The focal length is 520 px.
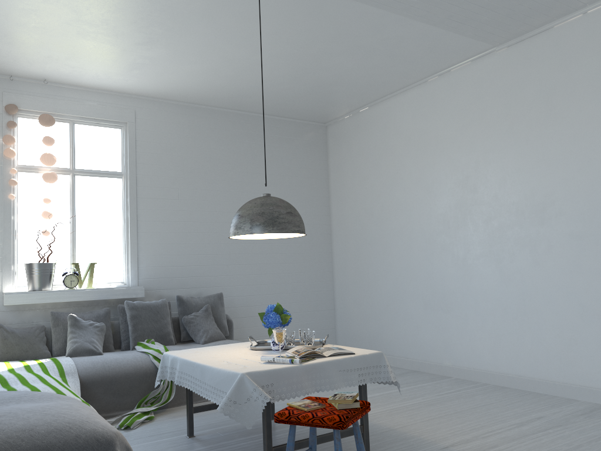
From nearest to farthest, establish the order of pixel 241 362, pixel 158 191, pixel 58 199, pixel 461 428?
pixel 241 362
pixel 461 428
pixel 58 199
pixel 158 191

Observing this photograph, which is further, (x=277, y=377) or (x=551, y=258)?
(x=551, y=258)

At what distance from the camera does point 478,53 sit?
584 centimetres

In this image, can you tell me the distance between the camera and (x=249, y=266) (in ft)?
24.4

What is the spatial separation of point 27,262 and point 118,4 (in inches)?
124

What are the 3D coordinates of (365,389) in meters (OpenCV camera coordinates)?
(0.45, 1.07, 3.62)

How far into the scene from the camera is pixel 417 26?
5.14m

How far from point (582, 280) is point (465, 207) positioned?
5.10 ft

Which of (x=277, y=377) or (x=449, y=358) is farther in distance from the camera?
(x=449, y=358)

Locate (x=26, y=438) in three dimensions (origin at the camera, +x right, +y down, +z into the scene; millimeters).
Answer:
(-1432, 1067, 2722)

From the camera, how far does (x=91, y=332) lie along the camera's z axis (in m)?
5.54

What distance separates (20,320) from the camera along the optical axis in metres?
5.81

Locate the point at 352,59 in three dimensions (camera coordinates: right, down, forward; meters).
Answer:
(0.59, -1.98, 5.88)

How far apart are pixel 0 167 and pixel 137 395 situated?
3.02 m

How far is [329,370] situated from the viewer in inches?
134

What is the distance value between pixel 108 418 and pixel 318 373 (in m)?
2.60

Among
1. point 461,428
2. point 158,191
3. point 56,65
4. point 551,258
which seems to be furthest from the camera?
point 158,191

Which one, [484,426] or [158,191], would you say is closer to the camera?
[484,426]

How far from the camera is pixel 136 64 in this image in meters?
5.78

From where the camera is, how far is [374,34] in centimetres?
528

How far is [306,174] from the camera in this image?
26.6 feet

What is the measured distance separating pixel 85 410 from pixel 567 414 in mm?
3834

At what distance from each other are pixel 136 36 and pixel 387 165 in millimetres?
3619
